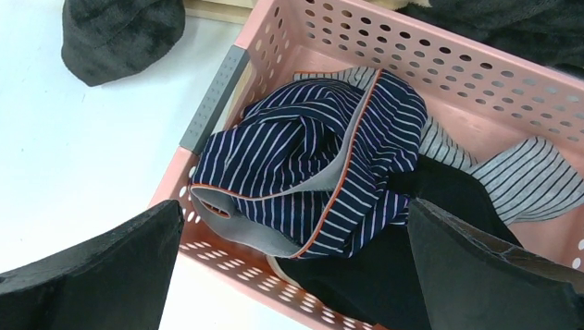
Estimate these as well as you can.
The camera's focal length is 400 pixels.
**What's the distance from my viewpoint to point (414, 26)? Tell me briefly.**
By my estimate, point (414, 26) is 26.5 cm from the camera.

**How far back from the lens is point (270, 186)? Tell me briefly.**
The range from the camera to point (270, 186) is 24.7 cm.

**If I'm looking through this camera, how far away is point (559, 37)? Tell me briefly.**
By my estimate, point (559, 37) is 27.6 cm from the camera.

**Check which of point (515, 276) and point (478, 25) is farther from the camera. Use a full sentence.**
Of point (515, 276) and point (478, 25), the one farther from the camera is point (478, 25).

